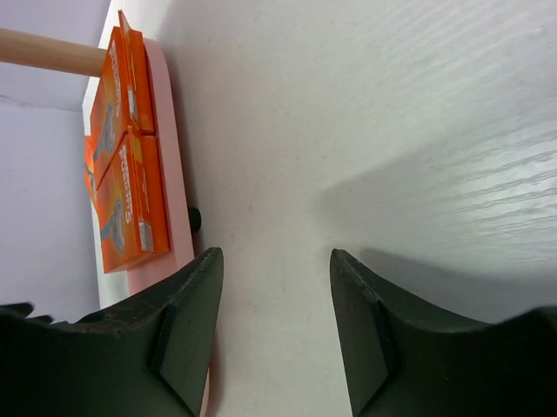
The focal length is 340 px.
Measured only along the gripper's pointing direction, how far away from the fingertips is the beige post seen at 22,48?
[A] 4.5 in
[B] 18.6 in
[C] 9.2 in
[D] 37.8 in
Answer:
C
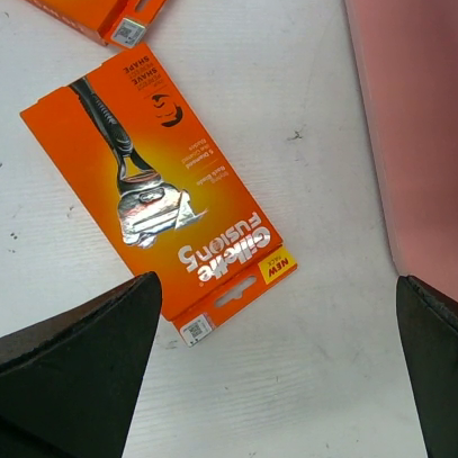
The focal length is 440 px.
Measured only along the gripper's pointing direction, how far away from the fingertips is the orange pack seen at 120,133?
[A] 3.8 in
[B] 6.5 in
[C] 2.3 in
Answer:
B
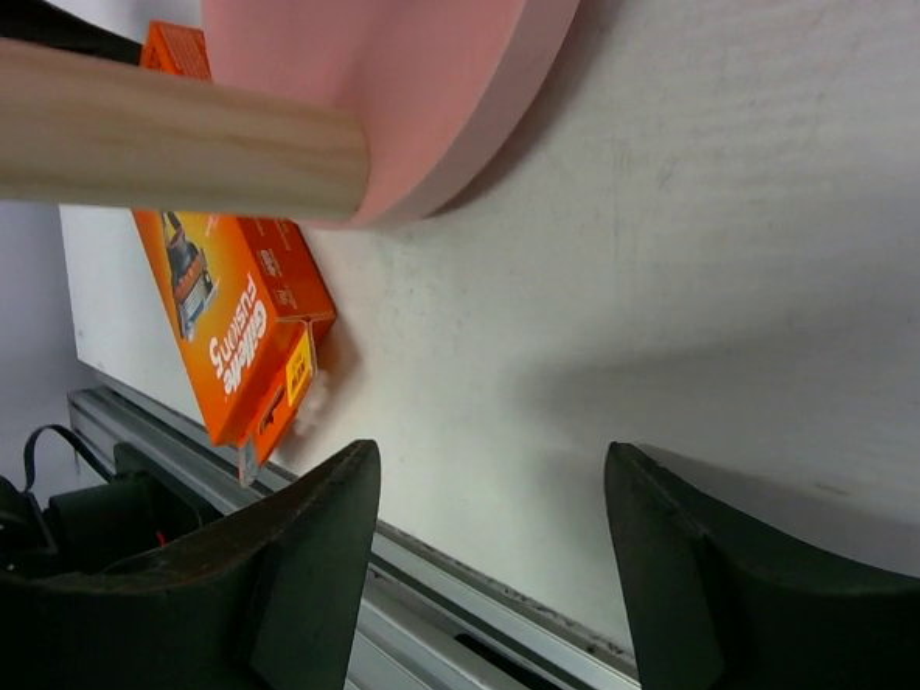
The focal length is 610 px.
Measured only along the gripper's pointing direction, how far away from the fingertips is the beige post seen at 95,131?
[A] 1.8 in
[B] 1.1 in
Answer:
B
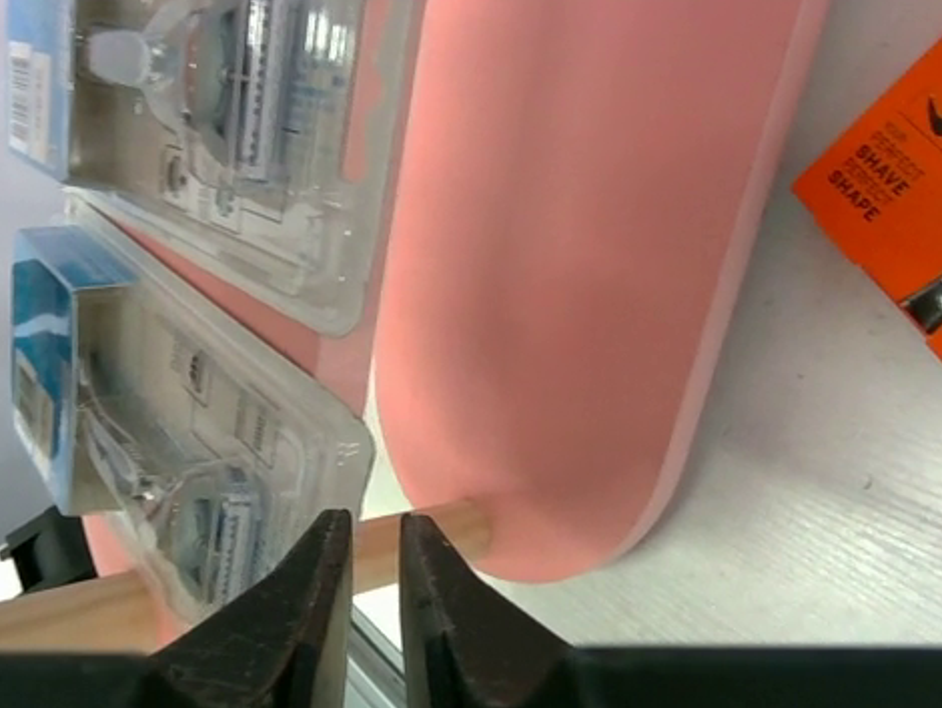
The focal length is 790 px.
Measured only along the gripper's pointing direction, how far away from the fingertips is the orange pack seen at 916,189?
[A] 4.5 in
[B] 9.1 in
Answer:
A
